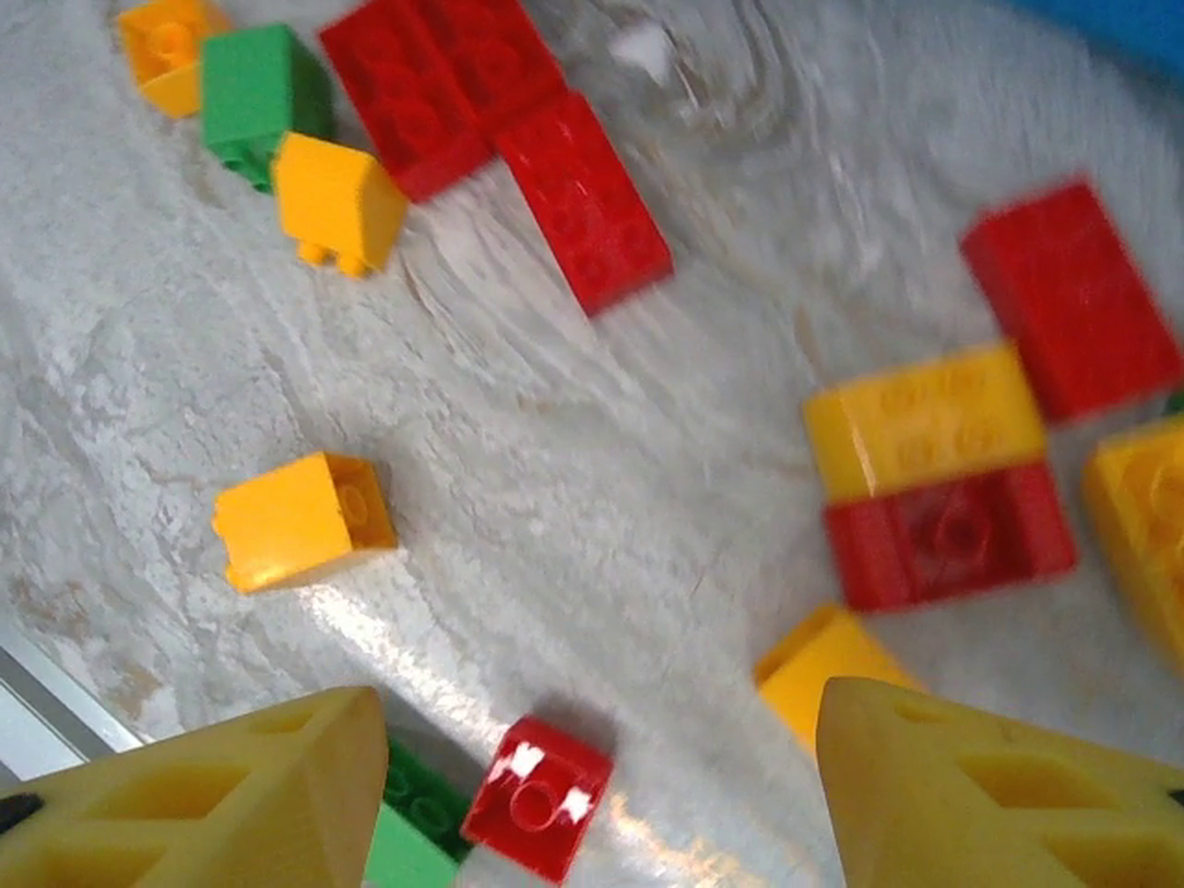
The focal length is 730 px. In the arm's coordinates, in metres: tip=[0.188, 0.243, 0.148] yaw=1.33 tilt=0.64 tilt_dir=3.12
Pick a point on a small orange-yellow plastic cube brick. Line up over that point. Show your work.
Small orange-yellow plastic cube brick: at (309, 517)
Going straight down, the gripper lands at: (671, 633)
Gap right in the picture ~ -0.101 m
Gap up in the picture ~ 0.037 m
Picture right, in the arm's axes = (cos(yaw), sin(yaw)) = (cos(1.33), sin(1.33)) = (0.238, 0.971)
Picture up, in the arm's axes = (-sin(yaw), cos(yaw)) = (-0.971, 0.238)
Move = gap right * picture right + gap up * picture up = -0.101 * (0.238, 0.971) + 0.037 * (-0.971, 0.238) = (-0.060, -0.089) m
Target = tip + move = (0.188, 0.243) + (-0.060, -0.089) = (0.128, 0.154) m
Distance to move = sqrt((-0.060)**2 + (-0.089)**2) = 0.107 m
Lined up before the move (within 0.02 m)? 0.107 >= 0.02, so no
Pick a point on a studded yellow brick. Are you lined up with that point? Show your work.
Studded yellow brick: at (938, 420)
Going straight down, the gripper lands at: (671, 633)
Gap right in the picture ~ 0.078 m
Gap up in the picture ~ 0.057 m
Picture right, in the arm's axes = (cos(yaw), sin(yaw)) = (cos(1.33), sin(1.33)) = (0.238, 0.971)
Picture up, in the arm's axes = (-sin(yaw), cos(yaw)) = (-0.971, 0.238)
Move = gap right * picture right + gap up * picture up = 0.078 * (0.238, 0.971) + 0.057 * (-0.971, 0.238) = (-0.037, 0.089) m
Target = tip + move = (0.188, 0.243) + (-0.037, 0.089) = (0.151, 0.332) m
Distance to move = sqrt((-0.037)**2 + 0.089**2) = 0.096 m
Lined up (within 0.02 m)? 0.096 >= 0.02, so no
